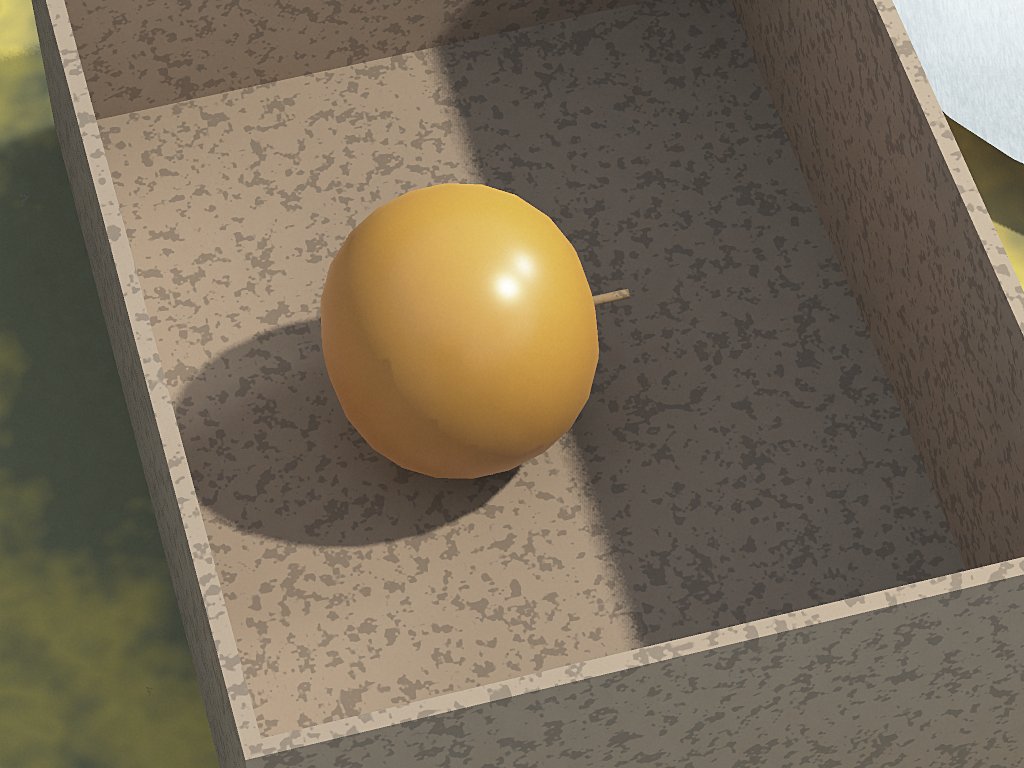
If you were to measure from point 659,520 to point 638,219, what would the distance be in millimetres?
102

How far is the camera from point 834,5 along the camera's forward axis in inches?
39.14

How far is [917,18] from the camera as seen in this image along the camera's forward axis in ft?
3.584

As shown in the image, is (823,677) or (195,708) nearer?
(823,677)

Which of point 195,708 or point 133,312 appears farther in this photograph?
point 195,708

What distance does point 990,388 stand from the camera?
3.041ft

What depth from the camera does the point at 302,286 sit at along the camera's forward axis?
105.5 cm

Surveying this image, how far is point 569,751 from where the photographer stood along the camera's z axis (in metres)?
0.854

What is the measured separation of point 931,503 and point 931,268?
0.249 ft

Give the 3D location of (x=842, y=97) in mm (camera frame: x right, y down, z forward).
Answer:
(86, -74, 1008)

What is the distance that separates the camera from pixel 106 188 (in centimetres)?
92.4

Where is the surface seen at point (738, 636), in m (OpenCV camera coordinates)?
(0.049, 0.054, 0.839)

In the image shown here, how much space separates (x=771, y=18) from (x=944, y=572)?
0.172 metres

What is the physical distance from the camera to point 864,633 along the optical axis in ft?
2.783

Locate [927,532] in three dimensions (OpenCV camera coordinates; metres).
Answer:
(0.107, 0.038, 0.998)

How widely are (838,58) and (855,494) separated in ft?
0.369

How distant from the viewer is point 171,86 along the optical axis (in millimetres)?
1093

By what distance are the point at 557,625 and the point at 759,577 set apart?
0.175ft

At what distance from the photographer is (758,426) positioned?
1.021 m

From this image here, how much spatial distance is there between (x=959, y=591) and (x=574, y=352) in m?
0.161

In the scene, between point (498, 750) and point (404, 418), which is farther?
point (404, 418)
